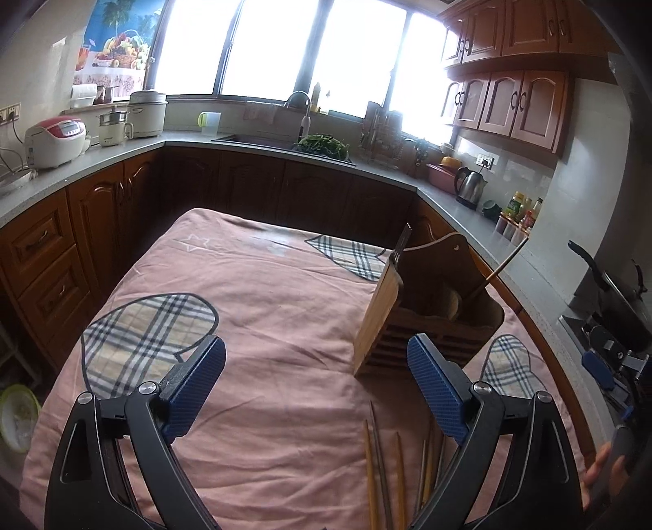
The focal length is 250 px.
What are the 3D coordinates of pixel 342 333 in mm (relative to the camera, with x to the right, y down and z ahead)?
(39, 90, 334)

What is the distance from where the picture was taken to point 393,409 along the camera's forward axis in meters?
0.248

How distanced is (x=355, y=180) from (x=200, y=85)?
5.068 ft

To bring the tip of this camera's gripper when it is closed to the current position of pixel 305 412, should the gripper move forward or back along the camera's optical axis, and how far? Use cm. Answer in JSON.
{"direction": "forward", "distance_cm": 9.6}

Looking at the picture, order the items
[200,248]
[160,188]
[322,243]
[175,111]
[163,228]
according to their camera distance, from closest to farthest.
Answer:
1. [200,248]
2. [322,243]
3. [160,188]
4. [163,228]
5. [175,111]

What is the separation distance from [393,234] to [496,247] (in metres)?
0.689

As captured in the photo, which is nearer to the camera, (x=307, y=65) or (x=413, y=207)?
(x=413, y=207)

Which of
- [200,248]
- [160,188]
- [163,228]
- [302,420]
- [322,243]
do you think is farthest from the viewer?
[163,228]

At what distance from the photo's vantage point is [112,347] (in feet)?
0.700

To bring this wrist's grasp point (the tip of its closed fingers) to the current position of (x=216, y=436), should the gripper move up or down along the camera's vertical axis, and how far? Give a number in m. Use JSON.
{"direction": "down", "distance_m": 0.120}

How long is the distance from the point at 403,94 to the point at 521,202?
1.234 m

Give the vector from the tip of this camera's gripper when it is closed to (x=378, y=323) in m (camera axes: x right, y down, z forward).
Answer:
(0.067, 0.023, 0.119)

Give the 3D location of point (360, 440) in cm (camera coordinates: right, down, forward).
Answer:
(4.7, 17.7, 21.0)

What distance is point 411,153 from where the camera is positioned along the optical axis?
4.848ft

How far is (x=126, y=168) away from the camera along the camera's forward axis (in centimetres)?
84.2

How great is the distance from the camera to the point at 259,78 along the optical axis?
150.3 cm

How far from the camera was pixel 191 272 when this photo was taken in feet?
1.187

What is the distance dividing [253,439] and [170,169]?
4.631 feet

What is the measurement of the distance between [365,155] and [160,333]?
1.582 metres

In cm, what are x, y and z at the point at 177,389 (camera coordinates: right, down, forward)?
(-4.6, 4.1, 6.8)

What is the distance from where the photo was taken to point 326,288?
1.341 feet

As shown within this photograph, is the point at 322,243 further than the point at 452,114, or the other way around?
the point at 452,114

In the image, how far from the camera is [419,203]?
46.50 inches

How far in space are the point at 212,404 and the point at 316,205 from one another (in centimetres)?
119.9

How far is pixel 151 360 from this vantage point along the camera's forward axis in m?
0.222

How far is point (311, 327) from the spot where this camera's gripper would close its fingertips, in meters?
0.207

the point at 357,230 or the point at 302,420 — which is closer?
the point at 302,420
